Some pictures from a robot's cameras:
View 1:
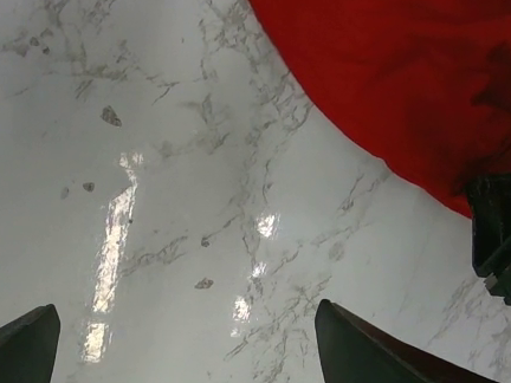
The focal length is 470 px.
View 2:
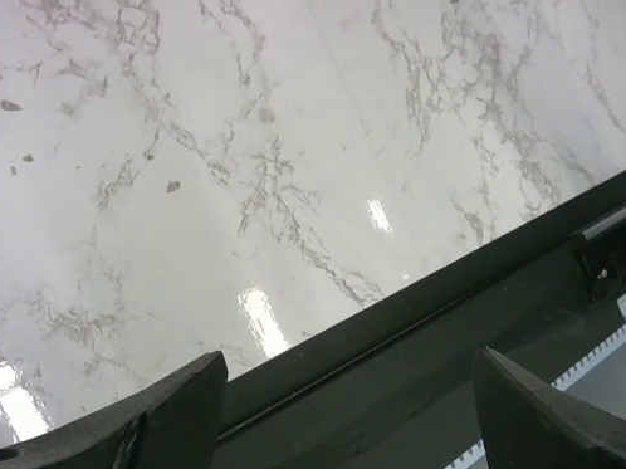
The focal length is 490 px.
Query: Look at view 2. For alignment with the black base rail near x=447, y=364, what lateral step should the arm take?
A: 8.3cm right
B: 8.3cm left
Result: A
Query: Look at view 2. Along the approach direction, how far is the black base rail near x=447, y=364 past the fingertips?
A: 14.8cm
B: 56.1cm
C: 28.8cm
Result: A
